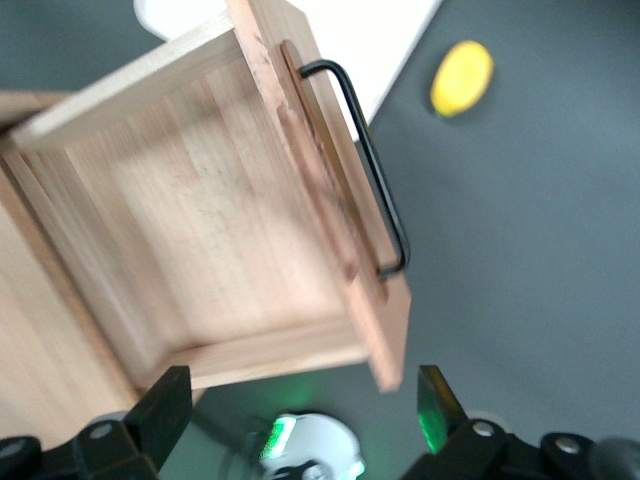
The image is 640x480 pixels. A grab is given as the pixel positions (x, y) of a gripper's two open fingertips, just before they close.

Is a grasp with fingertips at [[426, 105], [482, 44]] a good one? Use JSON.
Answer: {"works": true}

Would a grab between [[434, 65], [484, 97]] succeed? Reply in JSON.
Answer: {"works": true}

